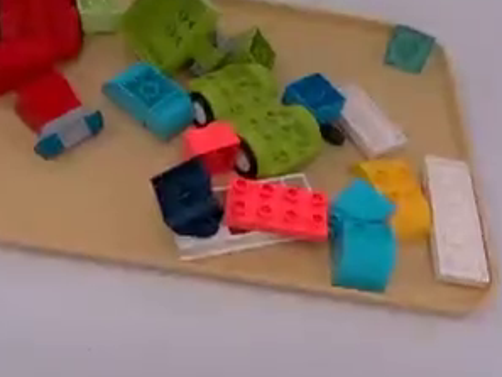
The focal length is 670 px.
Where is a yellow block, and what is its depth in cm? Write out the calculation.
Location: (392, 176)
Endpoints: (375, 160), (427, 237)
Apparent size = √((427 − 375)² + (237 − 160)²) = 93 px
Real size ≈ 6.1 cm
Depth = focal length × real size ÷ apparent size = 670 × 6.1 ÷ 93 = 43.9 cm
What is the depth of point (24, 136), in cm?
44.9
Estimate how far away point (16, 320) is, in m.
0.369
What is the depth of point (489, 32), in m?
0.608
